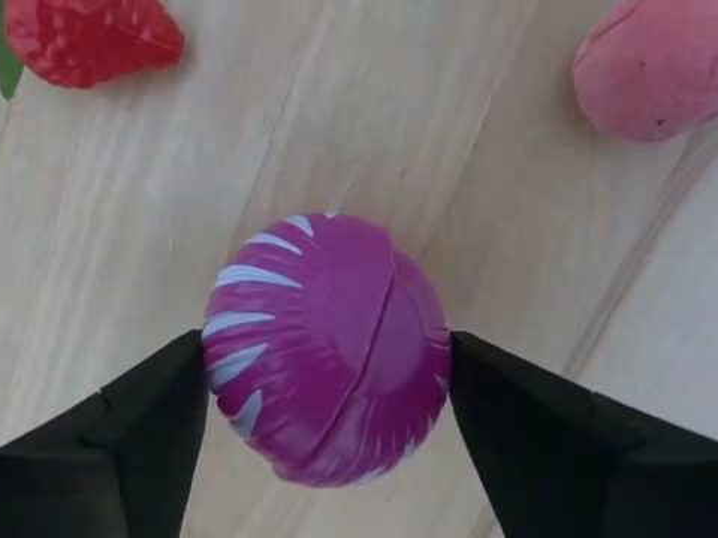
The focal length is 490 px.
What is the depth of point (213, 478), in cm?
14.1
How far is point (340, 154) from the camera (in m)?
0.120
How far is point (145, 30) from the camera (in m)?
0.103
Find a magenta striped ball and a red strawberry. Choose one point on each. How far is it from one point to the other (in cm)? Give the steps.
Magenta striped ball: at (328, 335), depth ~ 8.7 cm
Red strawberry: at (83, 42), depth ~ 9.9 cm
Gap in the image plane ~ 7.7 cm
Depth gap = 9.9 - 8.7 = 1.2 cm
Total distance = sqrt(gap in the image plane**2 + depth gap**2) = sqrt(7.7**2 + 1.2**2) = 7.8 cm
